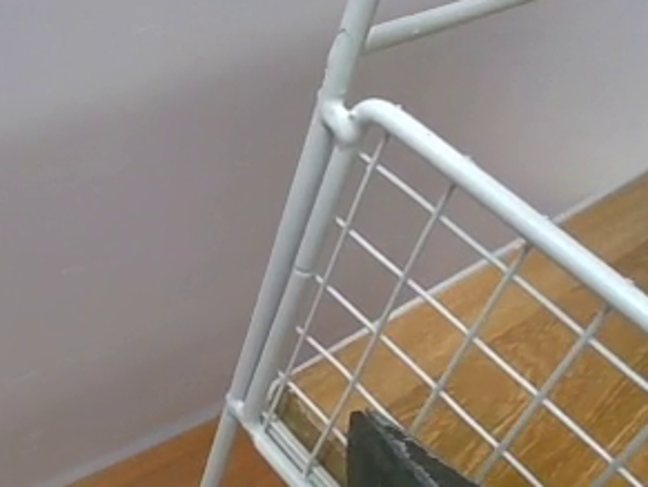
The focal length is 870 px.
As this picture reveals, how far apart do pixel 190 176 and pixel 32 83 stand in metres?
0.090

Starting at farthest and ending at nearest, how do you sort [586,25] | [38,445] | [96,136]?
1. [586,25]
2. [38,445]
3. [96,136]

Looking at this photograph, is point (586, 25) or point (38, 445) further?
point (586, 25)

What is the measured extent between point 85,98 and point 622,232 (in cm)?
15.9

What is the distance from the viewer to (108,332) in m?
0.348

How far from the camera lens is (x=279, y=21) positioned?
30.1 cm

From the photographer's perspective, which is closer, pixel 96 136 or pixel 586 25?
pixel 96 136

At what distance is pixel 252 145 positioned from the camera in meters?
0.339

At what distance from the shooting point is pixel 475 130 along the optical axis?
1.406ft

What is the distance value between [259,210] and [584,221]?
6.41 inches

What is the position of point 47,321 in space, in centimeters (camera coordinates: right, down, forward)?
(-10.4, 2.9, 31.6)

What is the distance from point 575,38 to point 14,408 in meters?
0.307

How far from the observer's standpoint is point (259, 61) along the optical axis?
1.009 feet

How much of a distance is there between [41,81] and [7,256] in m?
0.066

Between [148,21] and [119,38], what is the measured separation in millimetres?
11

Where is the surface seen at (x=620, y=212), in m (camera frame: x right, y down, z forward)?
(0.078, -0.008, 0.244)

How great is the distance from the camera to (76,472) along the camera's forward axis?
1.312 feet

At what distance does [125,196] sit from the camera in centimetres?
30.7

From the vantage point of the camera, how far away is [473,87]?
16.05 inches

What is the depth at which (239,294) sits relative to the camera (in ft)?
1.305

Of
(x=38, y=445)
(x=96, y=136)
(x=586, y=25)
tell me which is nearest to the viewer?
(x=96, y=136)

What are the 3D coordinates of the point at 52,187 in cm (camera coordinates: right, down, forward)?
(-8.9, -1.8, 27.7)
